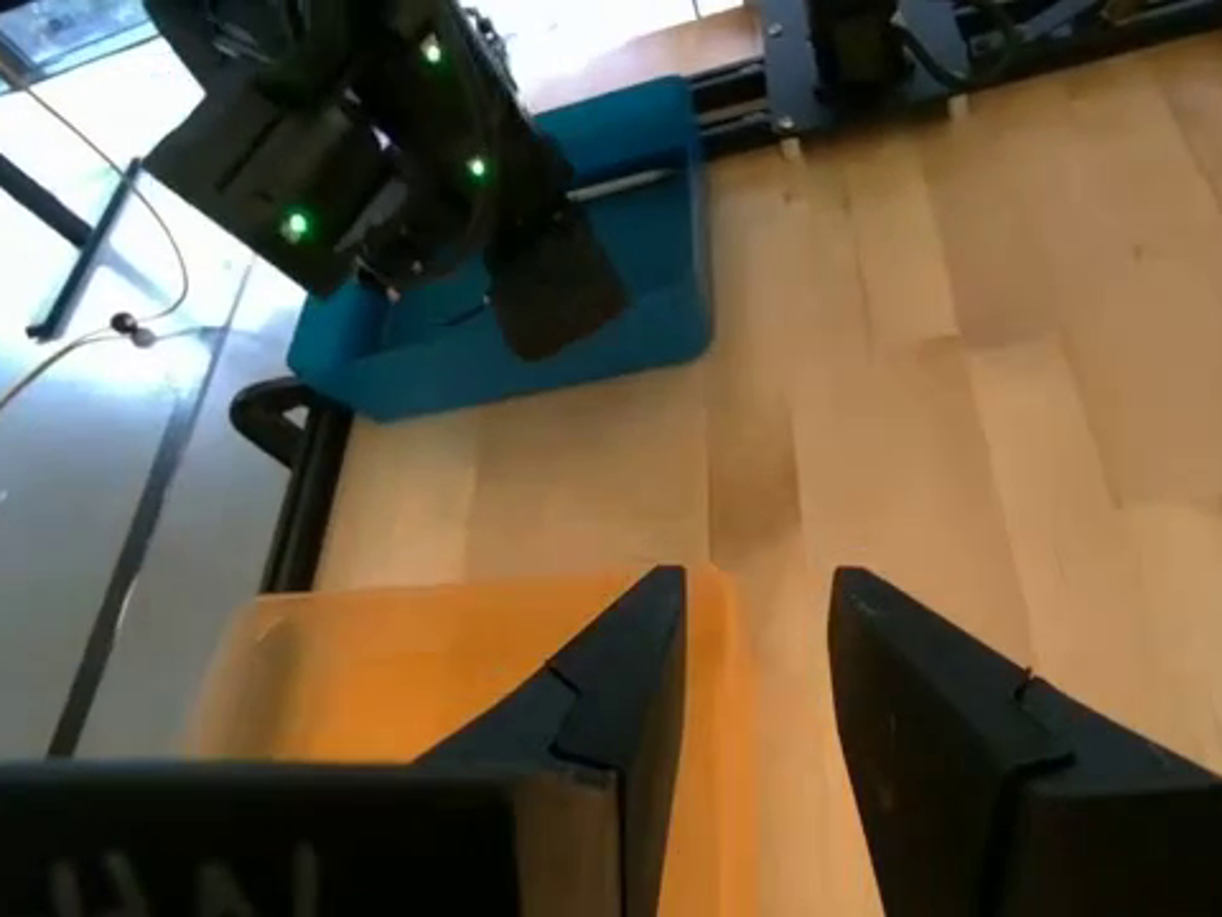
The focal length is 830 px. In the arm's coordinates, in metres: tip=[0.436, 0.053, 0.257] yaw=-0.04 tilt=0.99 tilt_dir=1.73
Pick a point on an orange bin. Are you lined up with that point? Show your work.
Orange bin: pixel (355, 673)
Going straight down, the gripper lands at: (914, 893)
Offset right in the image ≈ -0.275 m
Offset up in the image ≈ 0.114 m
Image right, in the arm's axes = (cos(yaw), sin(yaw)) = (cos(-0.04), sin(-0.04)) = (0.999, -0.040)
Image up, in the arm's axes = (-sin(yaw), cos(yaw)) = (0.040, 0.999)
Move = offset right × image right + offset up × image up = -0.275 × (0.999, -0.040) + 0.114 × (0.040, 0.999) = (-0.270, 0.125) m
New position = tip + move = (0.436, 0.053) + (-0.270, 0.125) = (0.166, 0.178) m
Length of the move = √((-0.270)² + 0.125²) = 0.298 m
Lined up (within 0.02 m)? 0.298 ≥ 0.02, so no
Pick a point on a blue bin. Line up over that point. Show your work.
Blue bin: pixel (406, 357)
Going straight down, the gripper lands at: (914, 893)
Offset right in the image ≈ -0.237 m
Offset up in the image ≈ 0.274 m
Image right, in the arm's axes = (cos(yaw), sin(yaw)) = (cos(-0.04), sin(-0.04)) = (0.999, -0.040)
Image up, in the arm's axes = (-sin(yaw), cos(yaw)) = (0.040, 0.999)
Move = offset right × image right + offset up × image up = -0.237 × (0.999, -0.040) + 0.274 × (0.040, 0.999) = (-0.226, 0.283) m
New position = tip + move = (0.436, 0.053) + (-0.226, 0.283) = (0.210, 0.336) m
Length of the move = √((-0.226)² + 0.283²) = 0.362 m
Already lined up (within 0.02 m)? 0.362 ≥ 0.02, so no
